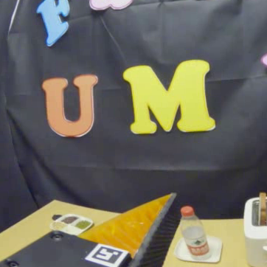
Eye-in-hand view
Between the spot at x=76, y=142 and the small white square coaster seen at x=212, y=251, the one closer to the camera is the small white square coaster seen at x=212, y=251.
The camera sees the spot at x=130, y=122 at a depth of 38.2 inches.
The camera is separated from the spot at x=41, y=83 by 45.2 inches.
From where the picture was taken, the spot at x=205, y=192 is about 35.2 inches away.
Of the spot at x=264, y=222 and the spot at x=62, y=196, the camera is farther from the spot at x=62, y=196.
